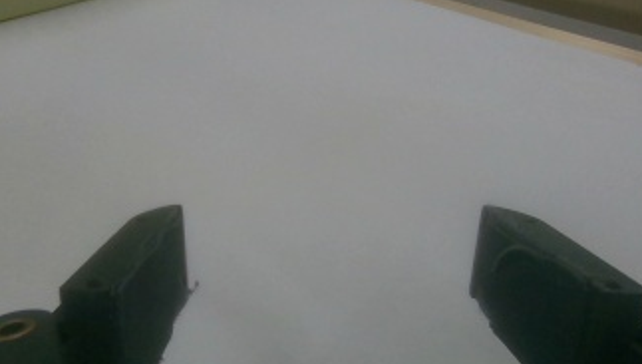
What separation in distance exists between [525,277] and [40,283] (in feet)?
0.56

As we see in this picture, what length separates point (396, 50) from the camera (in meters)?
0.35

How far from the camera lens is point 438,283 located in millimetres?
180

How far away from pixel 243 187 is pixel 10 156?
0.423 feet

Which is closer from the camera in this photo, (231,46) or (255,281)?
(255,281)

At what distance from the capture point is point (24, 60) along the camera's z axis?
0.994 ft

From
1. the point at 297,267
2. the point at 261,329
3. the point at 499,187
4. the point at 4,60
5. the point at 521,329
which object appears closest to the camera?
the point at 521,329

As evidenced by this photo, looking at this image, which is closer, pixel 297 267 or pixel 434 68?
pixel 297 267

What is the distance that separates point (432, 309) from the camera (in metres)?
0.17

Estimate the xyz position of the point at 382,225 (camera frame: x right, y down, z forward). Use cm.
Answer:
(2.8, 2.0, 20.3)

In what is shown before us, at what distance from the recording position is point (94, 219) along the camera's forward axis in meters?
0.19

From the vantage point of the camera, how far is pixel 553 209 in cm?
22.1

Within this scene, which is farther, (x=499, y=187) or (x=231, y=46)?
(x=231, y=46)

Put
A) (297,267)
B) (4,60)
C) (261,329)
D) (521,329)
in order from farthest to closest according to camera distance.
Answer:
(4,60) → (297,267) → (261,329) → (521,329)

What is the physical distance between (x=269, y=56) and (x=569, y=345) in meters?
0.30

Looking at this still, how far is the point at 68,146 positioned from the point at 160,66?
10.4cm

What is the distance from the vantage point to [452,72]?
1.090 feet

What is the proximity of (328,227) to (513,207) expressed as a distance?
94mm

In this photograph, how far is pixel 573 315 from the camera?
71mm

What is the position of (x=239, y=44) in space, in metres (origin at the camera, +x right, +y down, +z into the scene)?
(-0.065, -0.109, 0.345)

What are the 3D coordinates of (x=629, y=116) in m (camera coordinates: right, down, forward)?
(0.202, -0.043, 0.299)

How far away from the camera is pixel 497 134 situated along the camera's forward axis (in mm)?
271

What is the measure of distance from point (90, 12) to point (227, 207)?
0.29m
